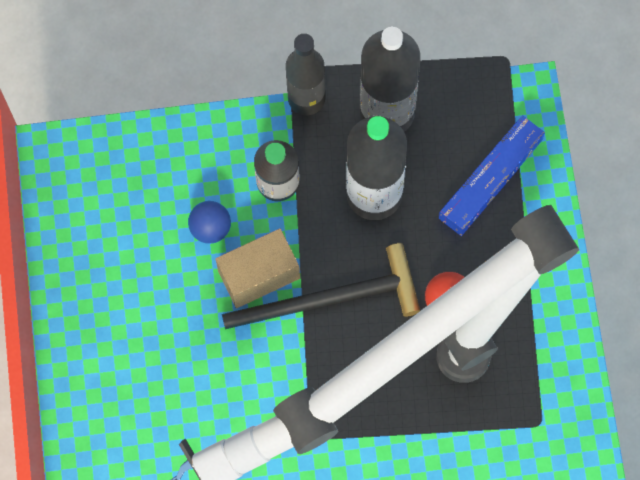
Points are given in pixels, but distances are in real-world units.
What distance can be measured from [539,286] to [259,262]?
43.8cm

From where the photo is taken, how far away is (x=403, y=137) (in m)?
2.883

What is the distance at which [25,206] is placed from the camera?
311.4 centimetres

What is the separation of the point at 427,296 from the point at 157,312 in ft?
1.371

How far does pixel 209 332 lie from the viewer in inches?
120.22

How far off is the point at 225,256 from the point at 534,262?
604 mm

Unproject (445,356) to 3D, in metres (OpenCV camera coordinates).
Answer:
(0.190, 0.176, 3.002)

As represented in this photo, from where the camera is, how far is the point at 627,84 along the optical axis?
12.498 ft

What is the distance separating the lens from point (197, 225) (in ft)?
9.977

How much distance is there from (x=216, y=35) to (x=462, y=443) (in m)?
1.177

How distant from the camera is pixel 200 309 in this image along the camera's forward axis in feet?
10.053

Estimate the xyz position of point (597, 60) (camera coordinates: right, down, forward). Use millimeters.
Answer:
(535, -346, 3824)

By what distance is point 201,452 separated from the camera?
2.715m

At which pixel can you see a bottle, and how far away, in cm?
[390, 76], 290.6 cm

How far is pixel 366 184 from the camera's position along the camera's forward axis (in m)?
2.938

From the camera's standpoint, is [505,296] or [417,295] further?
[417,295]

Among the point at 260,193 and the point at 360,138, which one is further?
the point at 260,193

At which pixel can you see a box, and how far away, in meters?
[491,175], 3.081 meters

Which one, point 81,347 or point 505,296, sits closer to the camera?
point 505,296
